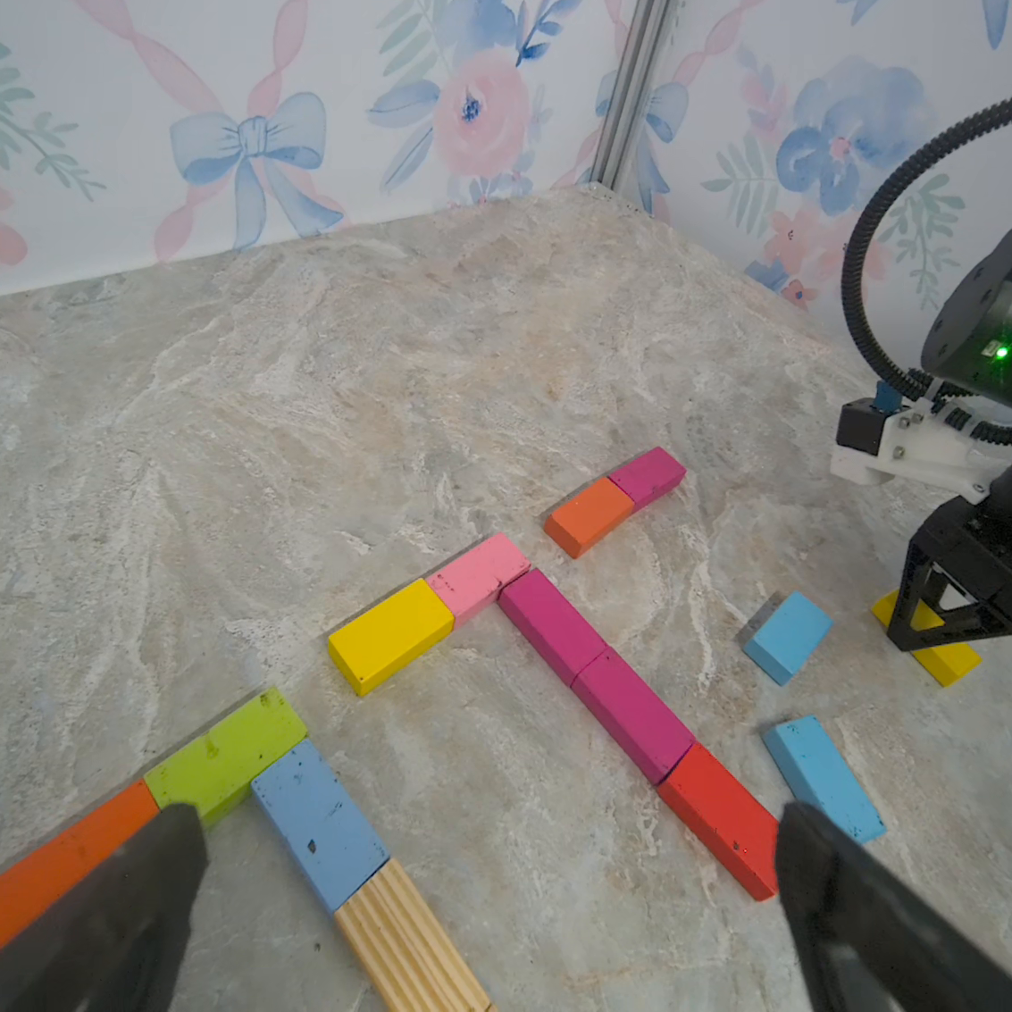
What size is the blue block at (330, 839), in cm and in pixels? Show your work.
Physical size ≈ 5.9 cm
Opposite edges: (279, 760), (360, 885)
Apparent size = sqrt((360 - 279)^2 + (885 - 760)^2) = 149 px
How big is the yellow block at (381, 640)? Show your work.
Physical size ≈ 6.2 cm
Opposite edges: (340, 670), (440, 598)
Apparent size = sqrt((440 - 340)^2 + (670 - 598)^2) = 123 px
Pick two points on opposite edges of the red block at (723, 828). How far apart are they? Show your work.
Physical size ≈ 3.2 cm
Opposite edges: (706, 846), (755, 799)
Apparent size = sqrt((755 - 706)^2 + (846 - 799)^2) = 68 px
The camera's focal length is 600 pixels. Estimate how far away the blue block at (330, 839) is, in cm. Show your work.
Distance = focal length * physical size / apparent size = 600 * 5.9 / 149 = 23.8 cm
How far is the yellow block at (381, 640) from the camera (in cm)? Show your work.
Distance = focal length * physical size / apparent size = 600 * 6.2 / 123 = 30.2 cm
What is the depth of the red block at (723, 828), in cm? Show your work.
Distance = focal length * physical size / apparent size = 600 * 3.2 / 68 = 28.2 cm
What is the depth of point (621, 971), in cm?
24.7
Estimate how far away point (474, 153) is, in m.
0.681
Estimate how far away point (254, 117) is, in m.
0.510
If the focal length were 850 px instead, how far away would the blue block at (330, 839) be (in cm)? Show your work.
Distance = focal length * physical size / apparent size = 850 * 5.9 / 149 = 33.7 cm
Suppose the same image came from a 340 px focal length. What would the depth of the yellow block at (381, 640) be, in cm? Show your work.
Distance = focal length * physical size / apparent size = 340 * 6.2 / 123 = 17.1 cm
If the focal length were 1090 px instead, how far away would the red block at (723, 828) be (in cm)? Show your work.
Distance = focal length * physical size / apparent size = 1090 * 3.2 / 68 = 51.3 cm
